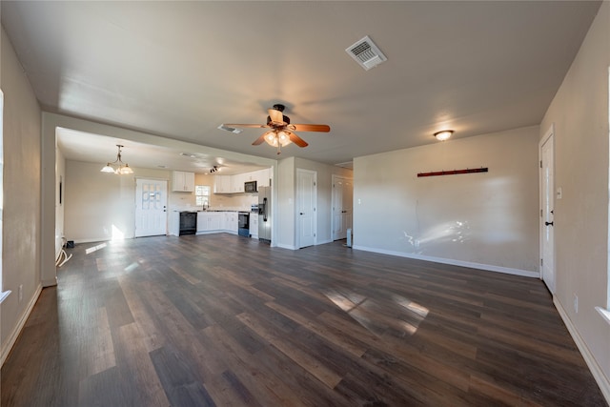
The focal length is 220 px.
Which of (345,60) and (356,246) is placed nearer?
(345,60)

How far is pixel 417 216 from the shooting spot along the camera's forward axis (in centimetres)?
466

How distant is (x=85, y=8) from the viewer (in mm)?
1436

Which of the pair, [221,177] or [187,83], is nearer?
[187,83]

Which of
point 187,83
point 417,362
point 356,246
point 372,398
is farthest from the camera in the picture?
point 356,246

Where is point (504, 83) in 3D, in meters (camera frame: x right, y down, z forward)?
(2.07, -1.24, 2.29)

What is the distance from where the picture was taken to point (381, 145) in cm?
459

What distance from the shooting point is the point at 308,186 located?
6145mm

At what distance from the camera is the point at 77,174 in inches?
250

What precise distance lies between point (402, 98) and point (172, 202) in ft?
26.5

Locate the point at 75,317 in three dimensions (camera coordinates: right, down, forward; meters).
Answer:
(-2.30, 1.15, 2.22)

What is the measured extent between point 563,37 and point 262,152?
4548 millimetres

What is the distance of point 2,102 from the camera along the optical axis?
1.67 metres

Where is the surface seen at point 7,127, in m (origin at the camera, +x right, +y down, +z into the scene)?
(-2.40, -0.61, 1.78)

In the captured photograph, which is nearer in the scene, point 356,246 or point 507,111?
point 507,111

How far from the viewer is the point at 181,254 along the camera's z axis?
4918 millimetres

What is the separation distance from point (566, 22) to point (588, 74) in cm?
46

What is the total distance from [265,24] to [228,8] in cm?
25

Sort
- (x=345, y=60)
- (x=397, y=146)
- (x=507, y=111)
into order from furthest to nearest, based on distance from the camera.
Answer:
(x=397, y=146), (x=507, y=111), (x=345, y=60)

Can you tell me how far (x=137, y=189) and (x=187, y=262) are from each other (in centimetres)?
472

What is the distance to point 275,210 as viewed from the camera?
609 cm

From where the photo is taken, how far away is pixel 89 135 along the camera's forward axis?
393cm

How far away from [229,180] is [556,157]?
8787 millimetres
